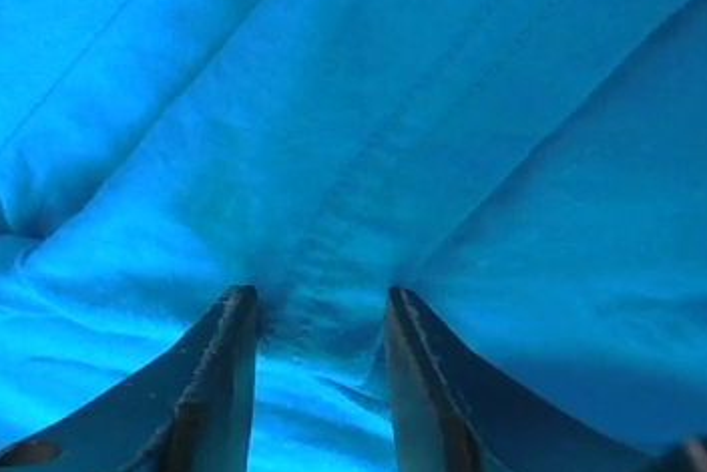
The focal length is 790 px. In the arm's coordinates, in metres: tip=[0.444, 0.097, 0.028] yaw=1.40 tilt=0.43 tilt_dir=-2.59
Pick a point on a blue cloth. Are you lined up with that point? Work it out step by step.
Blue cloth: at (549, 21)
Spot straight below the gripper: (321, 296)
Gap right in the image ≈ 0.034 m
Gap up in the image ≈ 0.056 m
Image right, in the arm's axes = (cos(yaw), sin(yaw)) = (cos(1.40), sin(1.40)) = (0.170, 0.985)
Image up, in the arm's axes = (-sin(yaw), cos(yaw)) = (-0.985, 0.170)
Move = gap right × image right + gap up × image up = 0.034 × (0.170, 0.985) + 0.056 × (-0.985, 0.170) = (-0.049, 0.043) m
Goal = tip + move = (0.444, 0.097) + (-0.049, 0.043) = (0.395, 0.140) m
Distance to move = √((-0.049)² + 0.043²) = 0.065 m
Lined up (within 0.02 m)? 0.065 ≥ 0.02, so no
